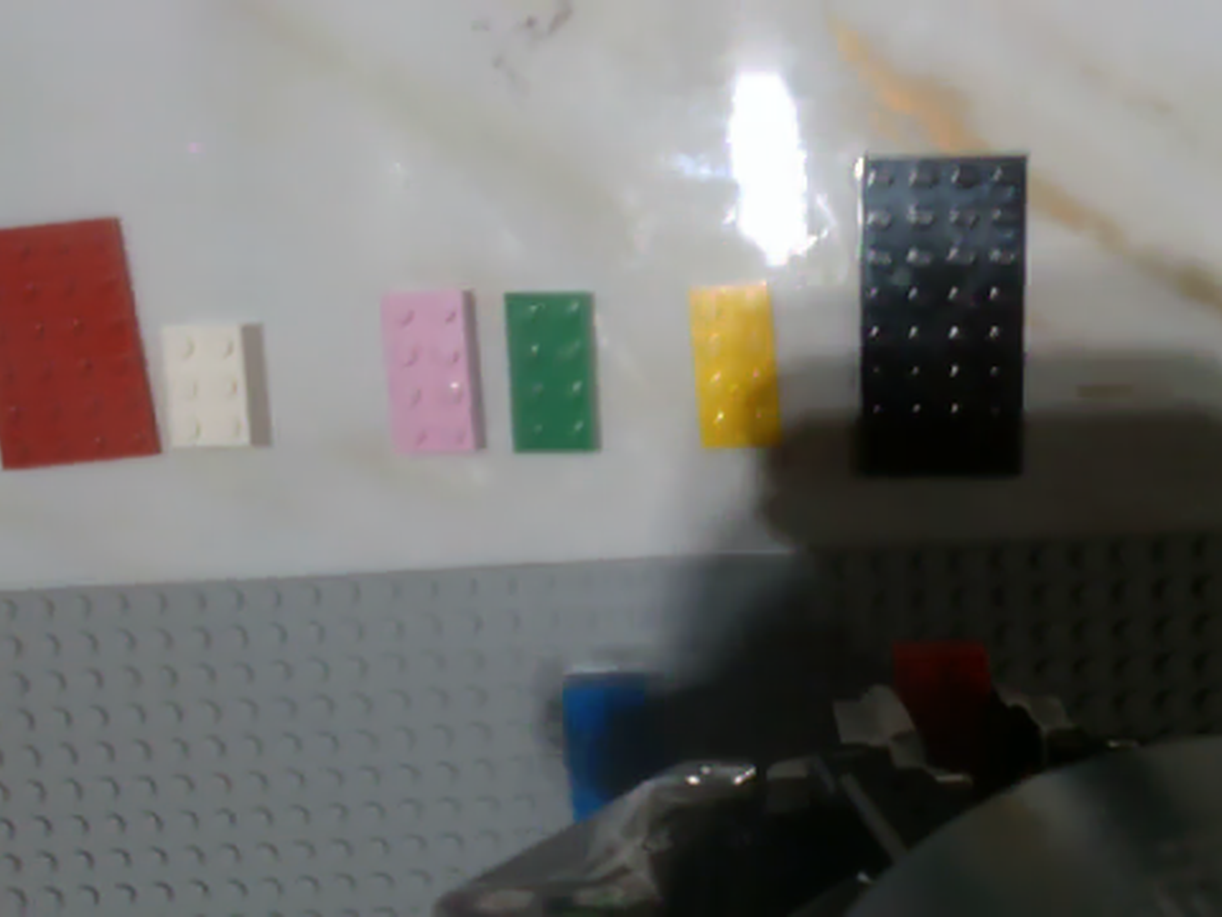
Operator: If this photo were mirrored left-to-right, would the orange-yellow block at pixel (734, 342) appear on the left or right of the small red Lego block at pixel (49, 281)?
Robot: Left
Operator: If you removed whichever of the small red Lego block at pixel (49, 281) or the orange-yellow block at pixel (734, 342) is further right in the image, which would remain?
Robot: The small red Lego block
